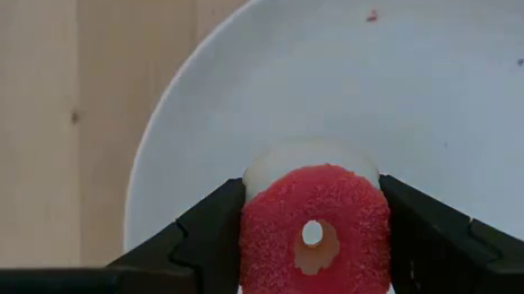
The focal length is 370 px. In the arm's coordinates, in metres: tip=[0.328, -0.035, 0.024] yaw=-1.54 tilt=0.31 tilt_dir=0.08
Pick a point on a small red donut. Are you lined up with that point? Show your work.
Small red donut: pixel (314, 243)
Spot straight below the gripper: (306, 185)
Gap right in the picture ~ 0.000 m
Gap up in the picture ~ -0.010 m
Picture right, in the arm's axes = (cos(yaw), sin(yaw)) = (cos(-1.54), sin(-1.54)) = (0.031, -1.000)
Picture up, in the arm's axes = (-sin(yaw), cos(yaw)) = (1.000, 0.031)
Move = gap right * picture right + gap up * picture up = 0.000 * (0.031, -1.000) + (-0.010) * (1.000, 0.031) = (-0.010, 0.000) m
New position = tip + move = (0.328, -0.035) + (-0.010, 0.000) = (0.318, -0.035) m
Distance to move = sqrt((-0.010)**2 + 0.000**2) = 0.010 m
Lined up (within 0.02 m)? 0.010 < 0.02, so yes
